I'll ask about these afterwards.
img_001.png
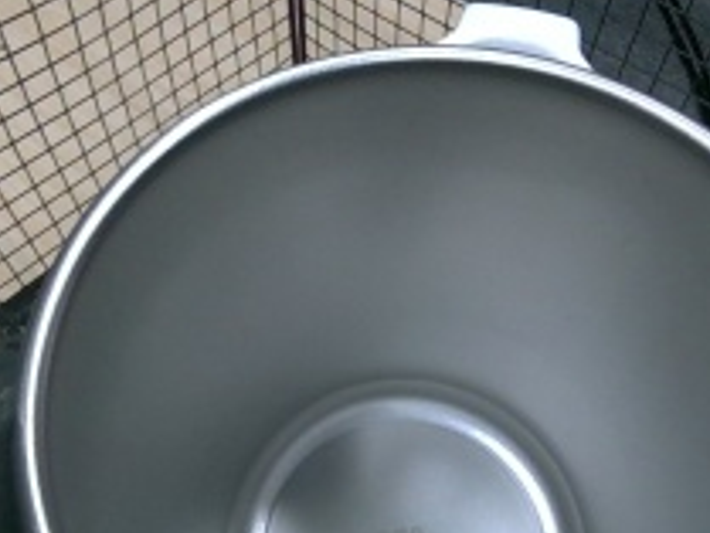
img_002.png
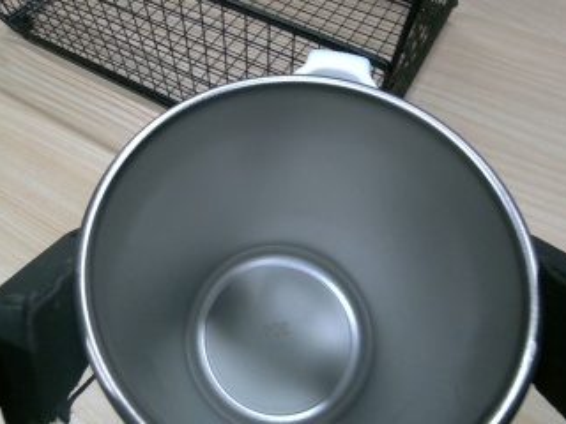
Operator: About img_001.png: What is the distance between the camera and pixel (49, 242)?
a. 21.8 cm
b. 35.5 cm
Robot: b.
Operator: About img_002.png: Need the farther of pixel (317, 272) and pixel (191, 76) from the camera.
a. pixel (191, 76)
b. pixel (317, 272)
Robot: a.
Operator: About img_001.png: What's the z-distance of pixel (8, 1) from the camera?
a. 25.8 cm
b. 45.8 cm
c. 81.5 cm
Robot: b.
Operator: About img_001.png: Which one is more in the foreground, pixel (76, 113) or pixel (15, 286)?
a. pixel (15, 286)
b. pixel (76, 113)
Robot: a.
